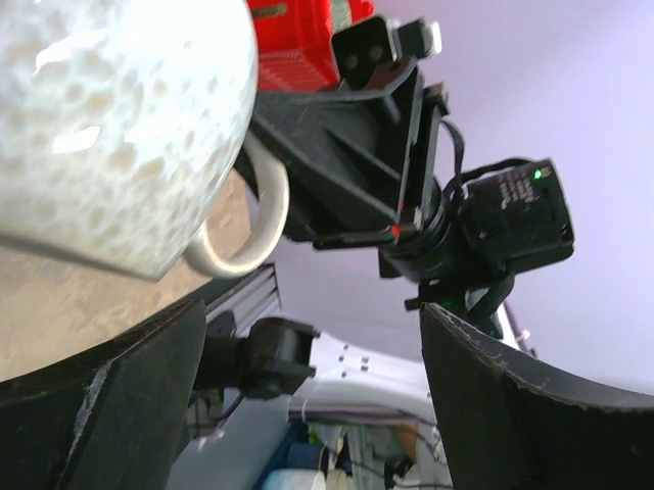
<question>If the mug @ [128, 94] and the handle @ [271, 176] swapped places, would the mug @ [128, 94] end up farther from the camera than it is now?</question>
<answer>yes</answer>
<question>If the image were mirrored left-to-right, which side would the handle @ [271, 176] be on relative to the mug @ [128, 94], right or left?</question>
<answer>left</answer>
<question>Using a camera frame where z increases straight out from the lens, is the z value of the mug @ [128, 94] smaller than that of the handle @ [271, 176]?</question>
<answer>yes</answer>
<question>In a horizontally flipped copy of this image, which side of the handle @ [271, 176] would the mug @ [128, 94] be on, left or right?</question>
<answer>right</answer>
